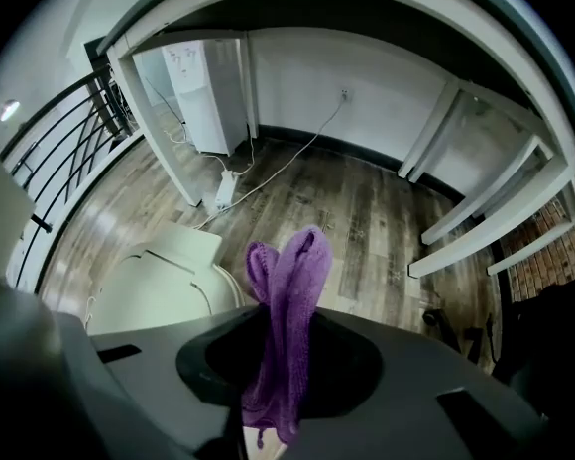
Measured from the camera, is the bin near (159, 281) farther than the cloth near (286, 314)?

yes

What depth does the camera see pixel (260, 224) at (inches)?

25.8 inches from the camera.

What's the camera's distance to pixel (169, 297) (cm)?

12.3 centimeters.

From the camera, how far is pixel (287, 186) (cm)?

It's about 78.1 centimeters away.

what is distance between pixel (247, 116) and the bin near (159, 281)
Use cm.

Just about 116.8 centimeters.

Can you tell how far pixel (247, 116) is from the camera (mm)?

It's 899 millimeters away.

